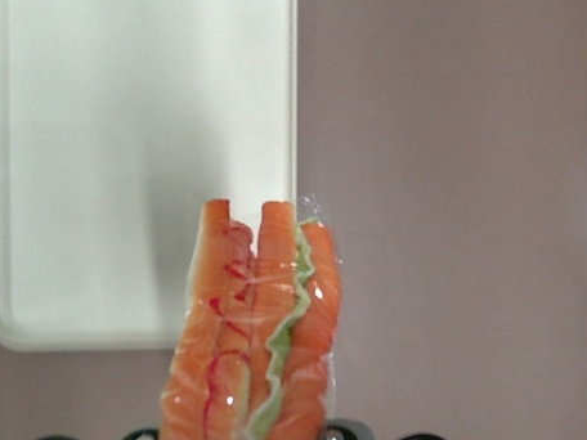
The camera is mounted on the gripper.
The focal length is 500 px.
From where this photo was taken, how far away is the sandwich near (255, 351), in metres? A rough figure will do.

~0.13 metres

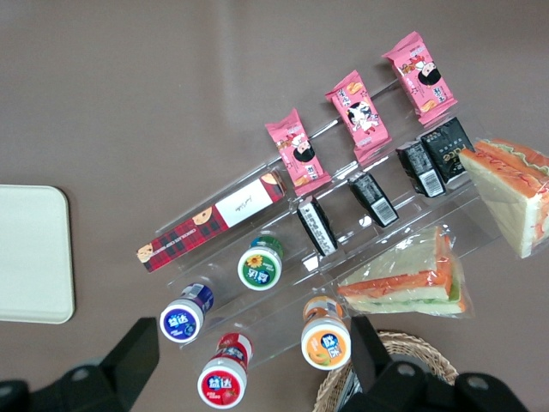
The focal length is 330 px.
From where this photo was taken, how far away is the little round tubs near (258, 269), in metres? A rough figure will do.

~0.42 metres

